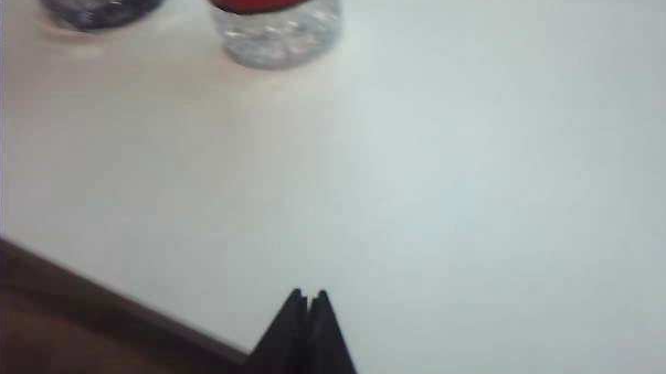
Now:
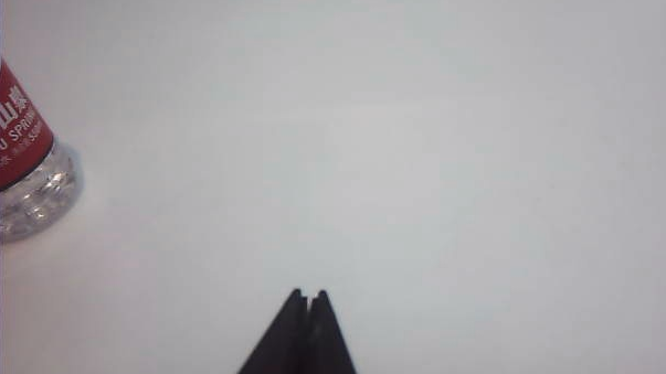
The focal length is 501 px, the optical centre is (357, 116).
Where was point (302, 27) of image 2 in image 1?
out of view
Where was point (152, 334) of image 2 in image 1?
[431, 234]
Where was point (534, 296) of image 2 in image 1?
out of view
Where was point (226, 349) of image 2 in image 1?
[530, 289]
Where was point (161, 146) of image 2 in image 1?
[430, 5]
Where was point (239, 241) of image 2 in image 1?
[537, 153]
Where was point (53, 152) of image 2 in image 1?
out of view
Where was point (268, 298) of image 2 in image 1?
[584, 243]
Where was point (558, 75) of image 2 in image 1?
out of view
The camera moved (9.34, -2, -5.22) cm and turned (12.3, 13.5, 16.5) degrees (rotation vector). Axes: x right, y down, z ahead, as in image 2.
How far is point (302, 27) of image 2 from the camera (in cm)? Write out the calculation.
Match in image 1: out of view, so can't triangulate
Estimated depth ~ 43.8 cm
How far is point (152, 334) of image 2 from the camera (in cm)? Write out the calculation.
Match in image 1: (431, 234)
Lens distortion: small
Without the rotation = (431, 234) rotated by (-12.3, -13.5, -16.5) degrees = (363, 341)
Parallax in x = 363 - 152 = 211 px
Pixels from centre = 363 - 357 = 6 px
Depth = (focal length * move right - pixels from centre * move ahead) / parallax = (501 * 9.34 - 6 * (-5.22)) / 211 = (4679.34 - (-31.32)) / 211 = 4710.66 / 211 = 22.3 cm
